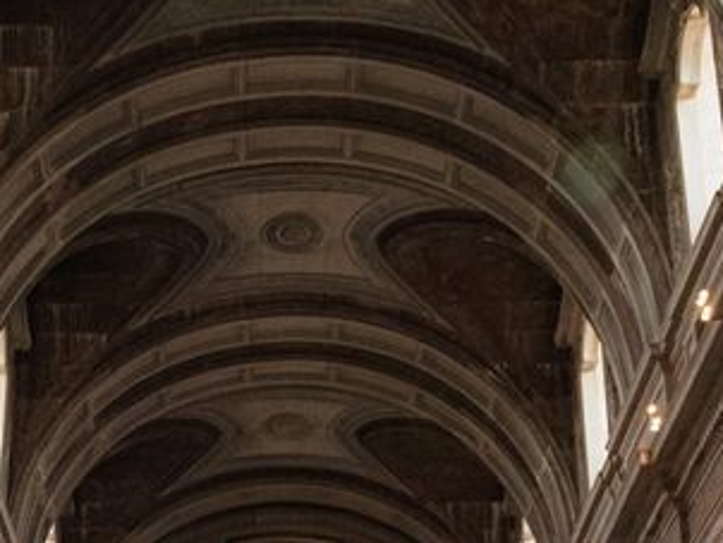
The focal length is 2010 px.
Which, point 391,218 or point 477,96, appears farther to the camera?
point 391,218

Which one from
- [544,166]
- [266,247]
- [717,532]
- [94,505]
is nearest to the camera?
[717,532]

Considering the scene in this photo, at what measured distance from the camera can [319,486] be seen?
1412 inches

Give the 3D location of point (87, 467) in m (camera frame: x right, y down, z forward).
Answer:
(-4.19, 3.01, 30.68)

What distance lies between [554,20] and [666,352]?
148 inches

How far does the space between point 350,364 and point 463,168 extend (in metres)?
6.80

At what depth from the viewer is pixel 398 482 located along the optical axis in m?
34.7

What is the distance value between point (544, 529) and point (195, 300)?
626 centimetres

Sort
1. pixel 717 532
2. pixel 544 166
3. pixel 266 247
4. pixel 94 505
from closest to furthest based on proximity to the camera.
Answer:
pixel 717 532, pixel 544 166, pixel 266 247, pixel 94 505

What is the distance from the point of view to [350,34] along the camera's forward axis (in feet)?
73.7

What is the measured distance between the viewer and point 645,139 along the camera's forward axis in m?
22.1

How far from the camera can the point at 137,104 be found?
2303 centimetres

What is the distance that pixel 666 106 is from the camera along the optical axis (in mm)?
21602

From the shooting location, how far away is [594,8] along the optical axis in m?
21.4

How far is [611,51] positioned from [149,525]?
54.1 ft

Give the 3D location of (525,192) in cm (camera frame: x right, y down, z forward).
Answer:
(193, -94, 2391)

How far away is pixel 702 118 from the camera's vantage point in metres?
20.6

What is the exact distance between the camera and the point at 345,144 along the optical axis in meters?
24.9

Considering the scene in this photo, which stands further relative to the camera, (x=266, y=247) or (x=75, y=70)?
(x=266, y=247)

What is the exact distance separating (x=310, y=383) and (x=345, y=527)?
641cm

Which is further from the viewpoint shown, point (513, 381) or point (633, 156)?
point (513, 381)

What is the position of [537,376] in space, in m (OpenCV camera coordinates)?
(2.43, 1.45, 28.23)

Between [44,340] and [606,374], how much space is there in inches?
310
